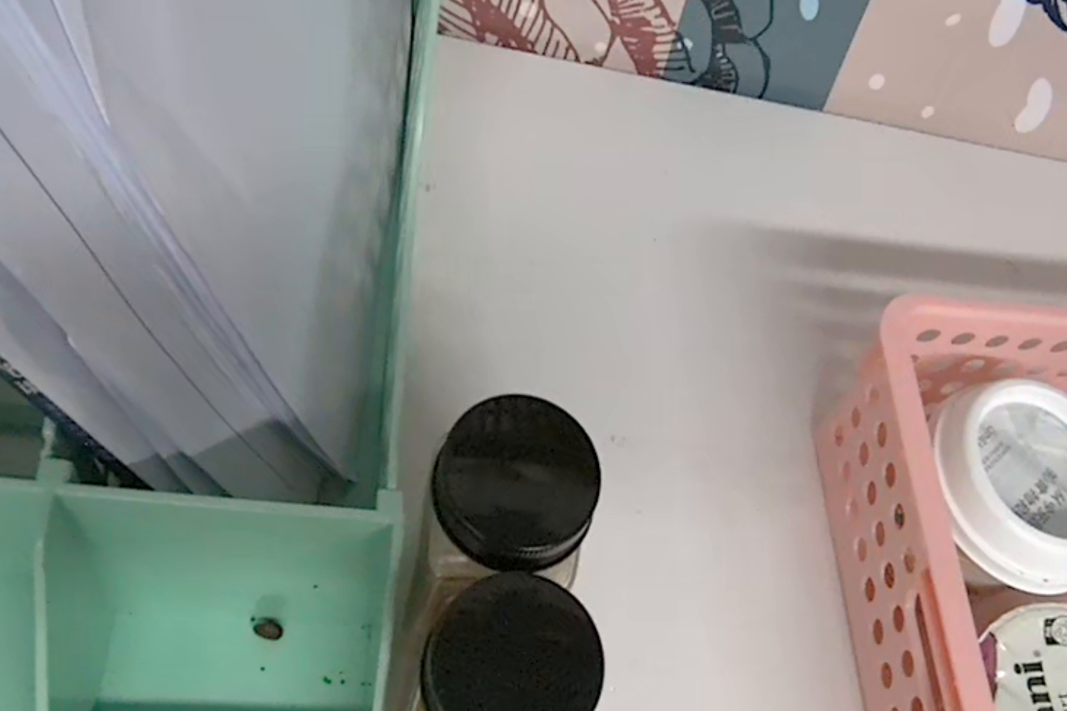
[request] After rotating the picture half a turn, is the white-lidded jar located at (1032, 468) on the left or right of the lid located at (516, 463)?
[reply] left
[request] If the robot exchanged the positions of the white-lidded jar and the lid, would the lid appear on the right or left of the white-lidded jar?
[reply] right
